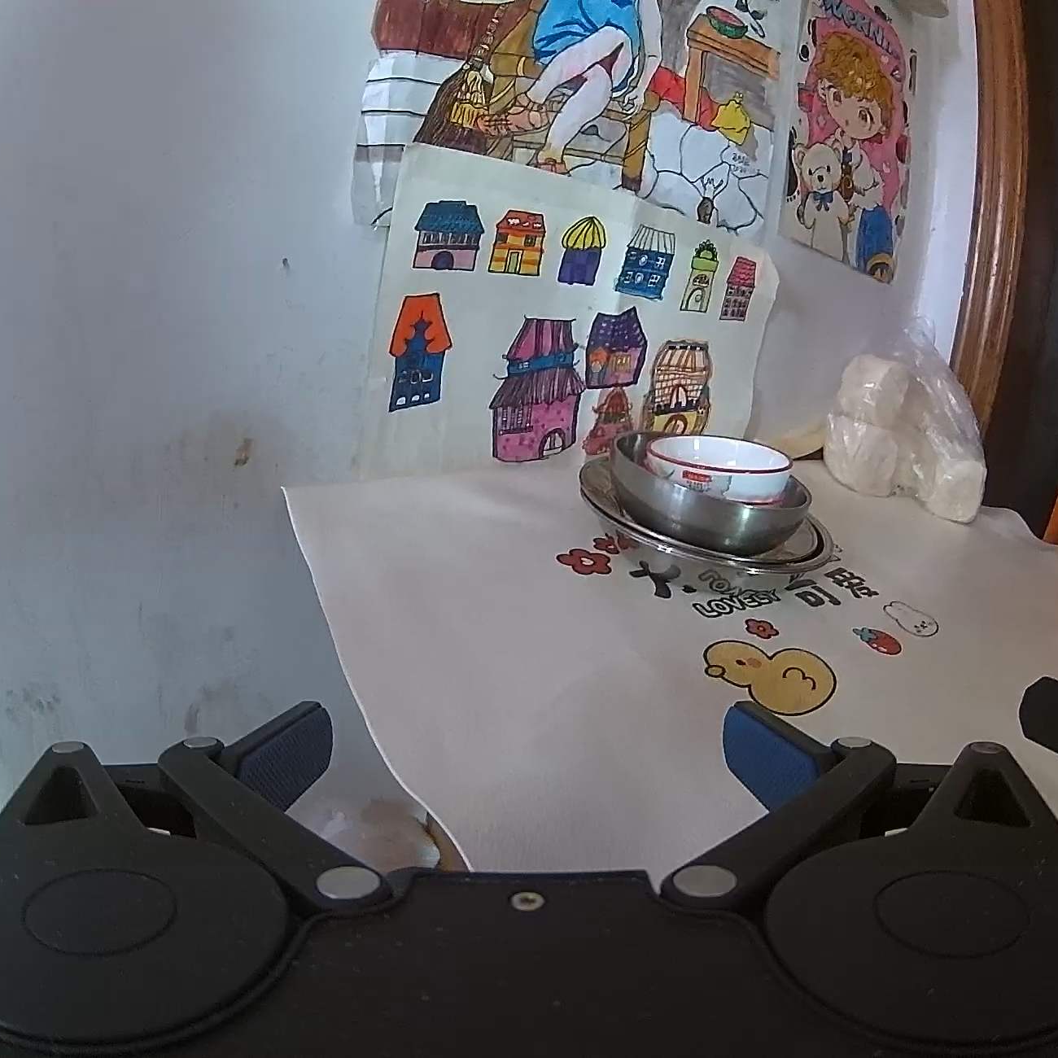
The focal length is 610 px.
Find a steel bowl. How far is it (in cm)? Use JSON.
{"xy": [716, 514], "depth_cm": 31.1}
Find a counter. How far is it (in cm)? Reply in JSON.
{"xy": [487, 651], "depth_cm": 26.5}
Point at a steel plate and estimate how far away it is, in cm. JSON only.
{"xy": [805, 552], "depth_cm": 33.8}
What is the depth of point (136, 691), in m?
0.389
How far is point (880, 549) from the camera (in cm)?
43.8
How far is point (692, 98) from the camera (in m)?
0.383
